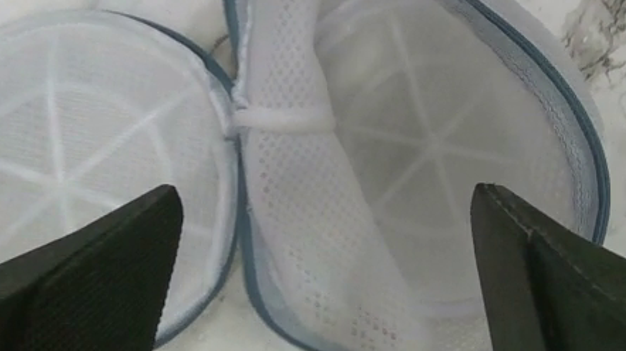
1. Could you estimate how far the laundry bag seen at x=415, y=154 is from the fingertips of the gripper?
170 millimeters
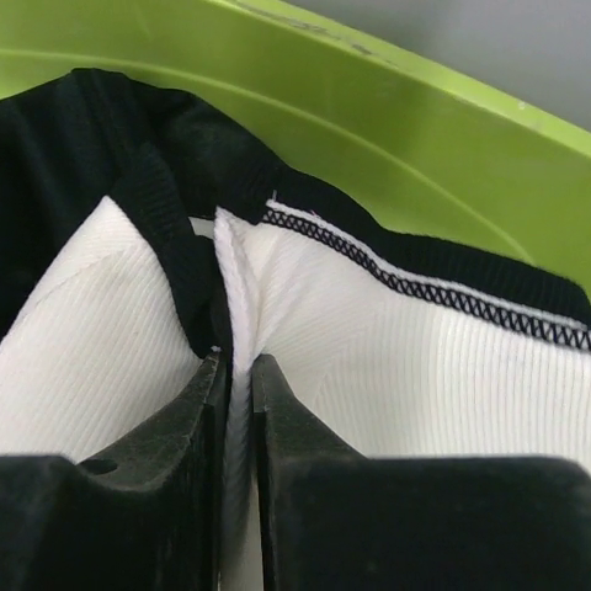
2. Could you estimate how far the black cloth seen at x=35, y=185 is from the fingertips of the gripper?
87 millimeters
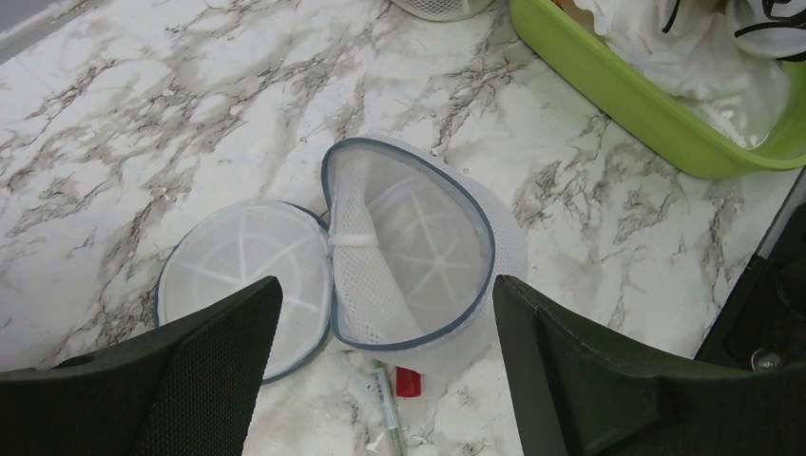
3. Could you estimate how far the laundry bag seen at x=417, y=237 is from the fingertips of the gripper?
234 millimeters
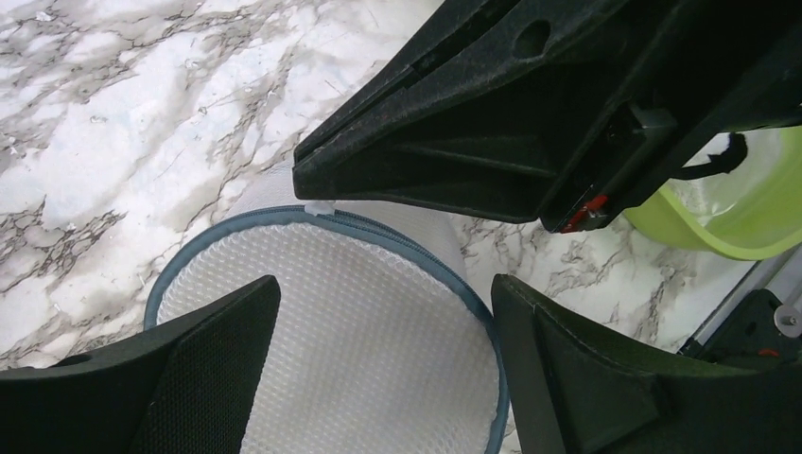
4. Could you estimate how far the laundry bag seen at x=369, y=331 is from the fingertips of the gripper?
21 millimeters
